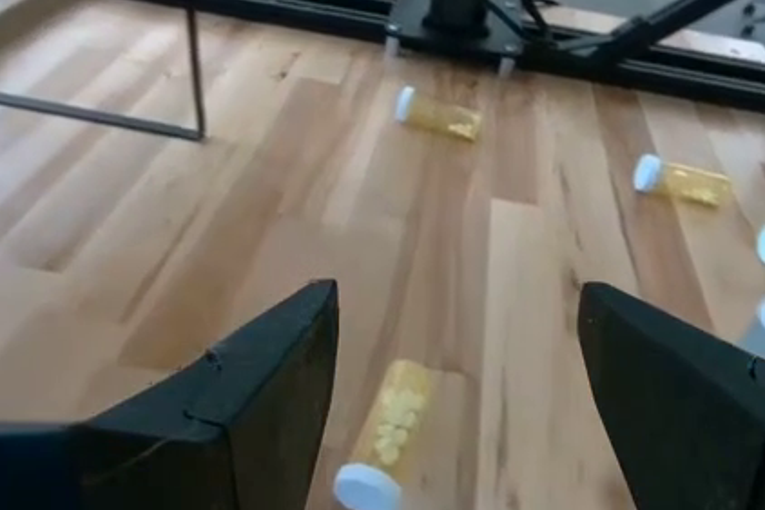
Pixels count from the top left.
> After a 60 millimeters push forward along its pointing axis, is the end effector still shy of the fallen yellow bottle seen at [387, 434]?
yes
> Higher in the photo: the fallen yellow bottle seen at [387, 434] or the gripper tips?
the gripper tips
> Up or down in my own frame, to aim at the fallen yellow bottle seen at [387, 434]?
down
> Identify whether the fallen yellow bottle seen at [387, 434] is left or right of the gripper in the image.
left
